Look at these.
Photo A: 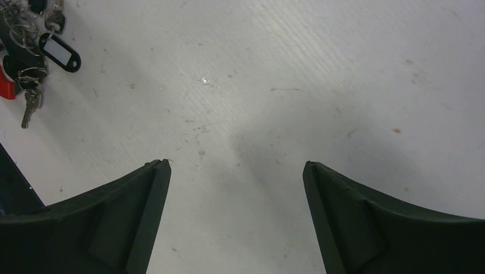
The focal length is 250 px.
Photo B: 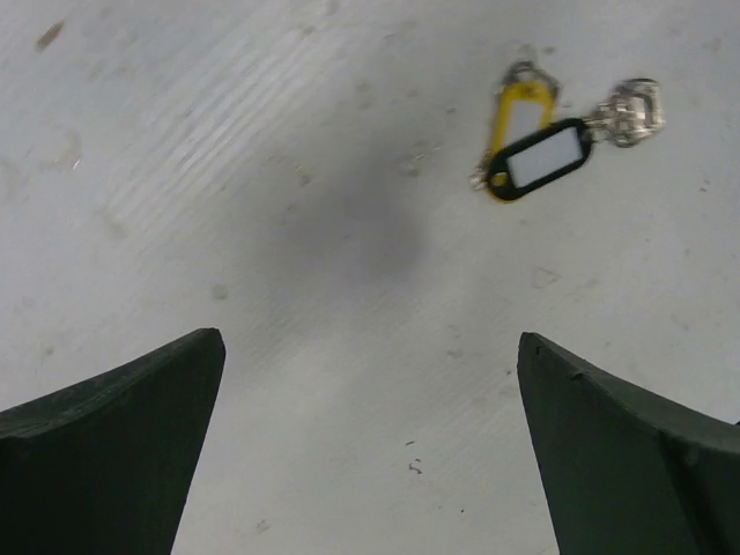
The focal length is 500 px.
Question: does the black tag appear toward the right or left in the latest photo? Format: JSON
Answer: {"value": "right"}

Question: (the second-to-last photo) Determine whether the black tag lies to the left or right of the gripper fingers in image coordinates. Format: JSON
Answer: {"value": "left"}

